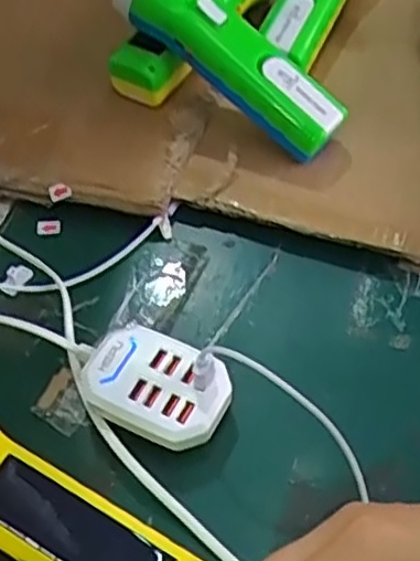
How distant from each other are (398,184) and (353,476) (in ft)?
0.65

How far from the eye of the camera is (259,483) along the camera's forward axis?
37.0 cm

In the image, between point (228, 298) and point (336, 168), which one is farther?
point (336, 168)

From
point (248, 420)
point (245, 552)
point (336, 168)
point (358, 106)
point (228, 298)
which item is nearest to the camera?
point (245, 552)

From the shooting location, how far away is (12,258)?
0.45m

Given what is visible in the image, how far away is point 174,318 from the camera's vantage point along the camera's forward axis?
43.3 centimetres

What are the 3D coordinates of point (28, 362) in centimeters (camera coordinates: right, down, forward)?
(-10.3, 4.7, 42.2)

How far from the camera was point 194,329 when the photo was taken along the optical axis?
1.411 ft

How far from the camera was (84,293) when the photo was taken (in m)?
0.44

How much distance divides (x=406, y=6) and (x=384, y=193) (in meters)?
0.20

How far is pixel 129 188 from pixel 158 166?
0.03 meters

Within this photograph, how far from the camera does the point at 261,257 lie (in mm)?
460

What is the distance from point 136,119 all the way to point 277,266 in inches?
5.87

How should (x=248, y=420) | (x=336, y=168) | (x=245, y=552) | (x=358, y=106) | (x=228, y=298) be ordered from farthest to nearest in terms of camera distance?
1. (x=358, y=106)
2. (x=336, y=168)
3. (x=228, y=298)
4. (x=248, y=420)
5. (x=245, y=552)

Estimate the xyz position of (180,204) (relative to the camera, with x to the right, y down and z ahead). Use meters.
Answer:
(-0.019, -0.047, 0.474)

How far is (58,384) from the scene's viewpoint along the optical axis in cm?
40.9

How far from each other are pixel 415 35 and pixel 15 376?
0.38 metres

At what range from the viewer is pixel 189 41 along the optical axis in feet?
1.56

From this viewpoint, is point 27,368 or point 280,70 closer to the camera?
point 27,368

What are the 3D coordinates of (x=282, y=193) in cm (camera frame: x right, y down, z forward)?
(4.6, -5.5, 47.3)

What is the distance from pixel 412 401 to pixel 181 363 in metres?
0.13

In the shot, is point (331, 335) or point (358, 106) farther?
point (358, 106)

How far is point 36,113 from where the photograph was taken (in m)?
0.52
